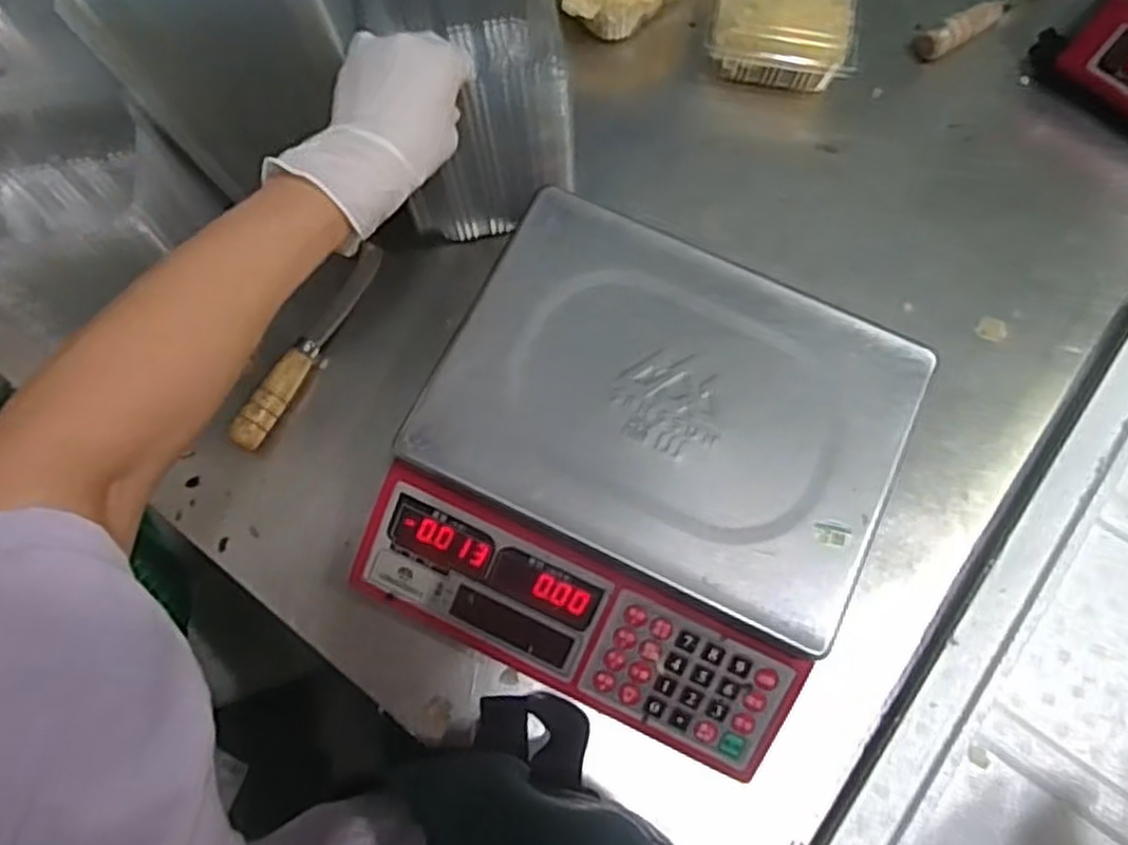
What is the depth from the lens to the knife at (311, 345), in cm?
63.6
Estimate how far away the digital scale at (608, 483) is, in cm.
54.3
